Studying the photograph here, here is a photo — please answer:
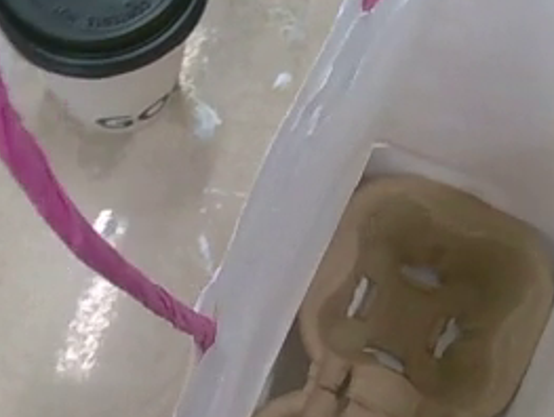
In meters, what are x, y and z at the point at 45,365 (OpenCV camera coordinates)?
(-0.114, 0.076, 0.389)

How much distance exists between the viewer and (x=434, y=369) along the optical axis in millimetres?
310

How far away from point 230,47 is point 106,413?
7.87 inches

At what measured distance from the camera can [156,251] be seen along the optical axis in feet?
1.346

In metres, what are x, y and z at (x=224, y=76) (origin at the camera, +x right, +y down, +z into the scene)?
(-0.028, -0.067, 0.440)

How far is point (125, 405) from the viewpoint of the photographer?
1.273 feet

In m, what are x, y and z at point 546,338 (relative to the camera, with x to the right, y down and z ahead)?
(0.101, 0.049, 0.313)

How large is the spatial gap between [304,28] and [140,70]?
5.62 inches

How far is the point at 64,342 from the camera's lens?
393 millimetres

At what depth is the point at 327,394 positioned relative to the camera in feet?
0.971

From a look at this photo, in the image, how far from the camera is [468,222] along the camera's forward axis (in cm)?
31.0

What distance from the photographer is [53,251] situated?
1.329ft

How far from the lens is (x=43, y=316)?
0.395 m

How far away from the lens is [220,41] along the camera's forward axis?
17.51 inches
